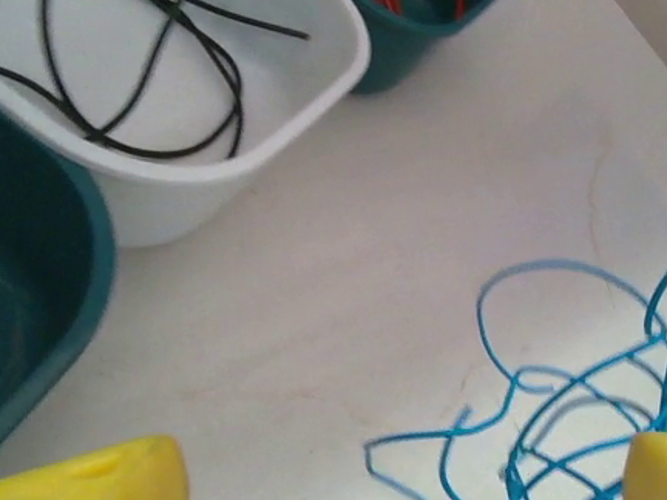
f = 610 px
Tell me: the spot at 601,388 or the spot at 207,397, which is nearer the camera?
spot at 207,397
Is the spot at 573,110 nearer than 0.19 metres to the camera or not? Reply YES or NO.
NO
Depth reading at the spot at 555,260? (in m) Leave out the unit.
0.352
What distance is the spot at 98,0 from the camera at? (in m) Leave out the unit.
0.293
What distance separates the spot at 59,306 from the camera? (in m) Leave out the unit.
0.202
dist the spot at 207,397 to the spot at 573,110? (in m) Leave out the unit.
0.361
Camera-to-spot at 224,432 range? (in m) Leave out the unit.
0.223
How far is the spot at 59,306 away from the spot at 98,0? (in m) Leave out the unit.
0.164
